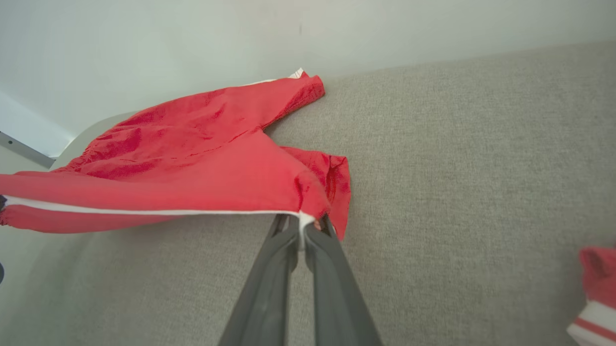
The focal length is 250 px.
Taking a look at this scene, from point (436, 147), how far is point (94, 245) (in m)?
0.376

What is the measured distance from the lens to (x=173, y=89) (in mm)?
615

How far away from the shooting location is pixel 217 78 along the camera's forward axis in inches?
21.92

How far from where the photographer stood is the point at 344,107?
10.29 inches

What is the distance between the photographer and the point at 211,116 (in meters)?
0.310

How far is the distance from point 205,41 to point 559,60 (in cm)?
52.9

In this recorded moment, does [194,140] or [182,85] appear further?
[182,85]

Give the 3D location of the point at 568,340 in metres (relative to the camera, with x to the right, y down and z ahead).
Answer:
(0.130, 0.083, 0.105)

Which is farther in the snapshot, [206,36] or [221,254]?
[206,36]

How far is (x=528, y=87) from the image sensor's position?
0.659 ft

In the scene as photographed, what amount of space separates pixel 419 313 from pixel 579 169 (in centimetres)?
14.1

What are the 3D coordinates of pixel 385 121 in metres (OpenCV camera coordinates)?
(0.071, -0.047, 0.229)

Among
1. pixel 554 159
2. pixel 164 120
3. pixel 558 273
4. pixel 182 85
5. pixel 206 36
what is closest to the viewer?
pixel 558 273

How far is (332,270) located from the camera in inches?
2.63

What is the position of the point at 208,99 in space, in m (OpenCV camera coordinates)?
(-0.136, -0.100, 0.342)

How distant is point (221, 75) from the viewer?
1.795 feet

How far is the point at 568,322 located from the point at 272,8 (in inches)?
19.44

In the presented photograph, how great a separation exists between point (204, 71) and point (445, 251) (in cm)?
57.7

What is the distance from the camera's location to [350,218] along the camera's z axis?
0.593 feet

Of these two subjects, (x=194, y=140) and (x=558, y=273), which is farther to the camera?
(x=194, y=140)

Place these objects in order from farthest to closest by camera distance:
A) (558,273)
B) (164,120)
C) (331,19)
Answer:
(331,19), (164,120), (558,273)

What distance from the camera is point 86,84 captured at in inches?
26.49
